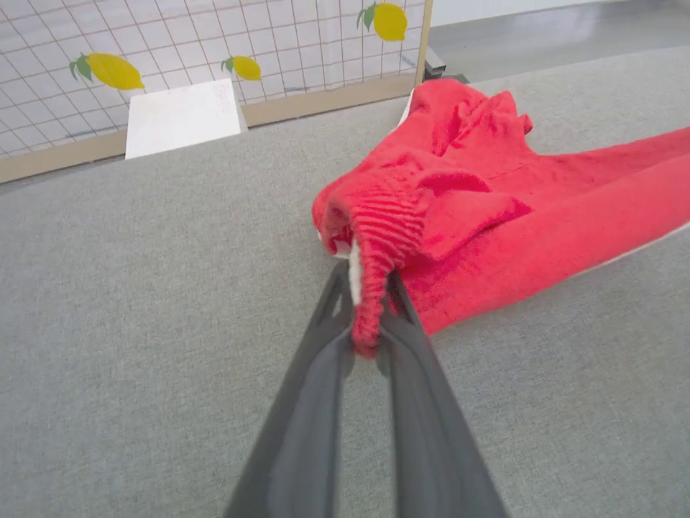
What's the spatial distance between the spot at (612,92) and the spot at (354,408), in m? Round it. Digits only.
0.44

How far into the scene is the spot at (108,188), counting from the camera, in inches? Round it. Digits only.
13

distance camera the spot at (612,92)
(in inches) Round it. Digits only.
15

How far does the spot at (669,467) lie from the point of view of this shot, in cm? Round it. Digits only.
20

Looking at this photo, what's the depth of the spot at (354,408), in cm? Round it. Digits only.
22

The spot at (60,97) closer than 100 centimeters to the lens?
Yes

